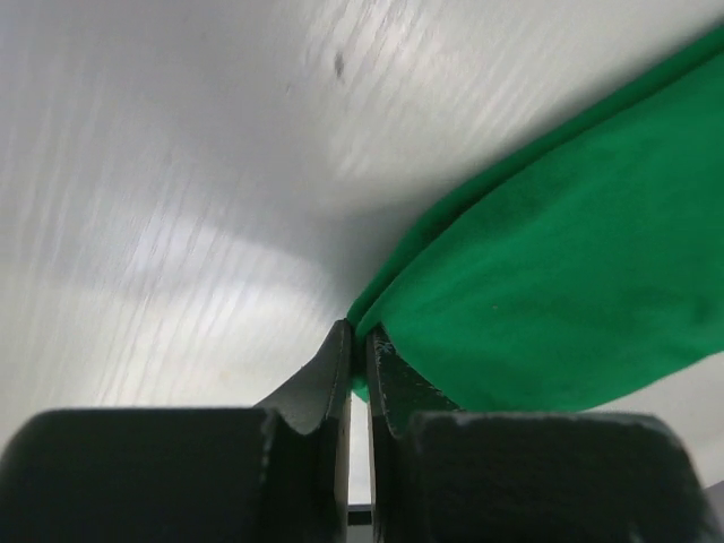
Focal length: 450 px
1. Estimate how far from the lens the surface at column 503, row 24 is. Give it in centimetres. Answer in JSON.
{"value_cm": 10.9}
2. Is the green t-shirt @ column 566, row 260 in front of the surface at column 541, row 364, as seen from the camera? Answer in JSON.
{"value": true}
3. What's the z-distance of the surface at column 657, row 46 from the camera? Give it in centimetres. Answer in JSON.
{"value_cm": 12.3}
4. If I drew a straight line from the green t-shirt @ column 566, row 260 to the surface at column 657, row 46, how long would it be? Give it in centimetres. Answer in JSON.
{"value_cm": 7.6}
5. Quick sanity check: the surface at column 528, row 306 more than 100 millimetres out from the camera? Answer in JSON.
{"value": true}
